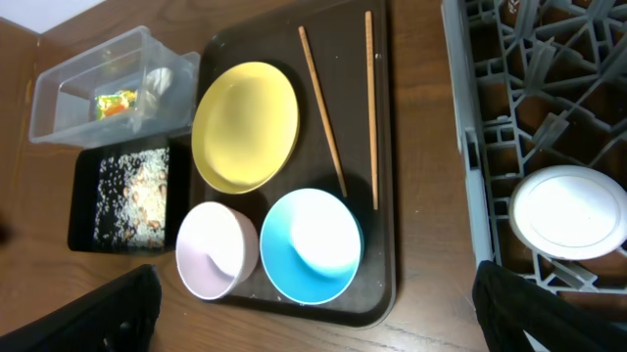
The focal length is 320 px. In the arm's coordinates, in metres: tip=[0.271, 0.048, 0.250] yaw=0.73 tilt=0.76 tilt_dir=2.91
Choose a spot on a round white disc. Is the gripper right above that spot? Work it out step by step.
Round white disc: at (567, 211)
Going straight down, the gripper lands at: (433, 248)
Gap right in the image ≈ 0.093 m
Gap up in the image ≈ 0.030 m
Image right, in the arm's axes = (cos(yaw), sin(yaw)) = (cos(0.73), sin(0.73)) = (0.745, 0.667)
Image up, in the arm's axes = (-sin(yaw), cos(yaw)) = (-0.667, 0.745)
Move = gap right × image right + gap up × image up = 0.093 × (0.745, 0.667) + 0.030 × (-0.667, 0.745) = (0.049, 0.084) m
Goal = tip + move = (0.271, 0.048) + (0.049, 0.084) = (0.320, 0.132) m
Distance to move = √(0.049² + 0.084²) = 0.097 m
Lined up (within 0.02 m)? 0.097 ≥ 0.02, so no
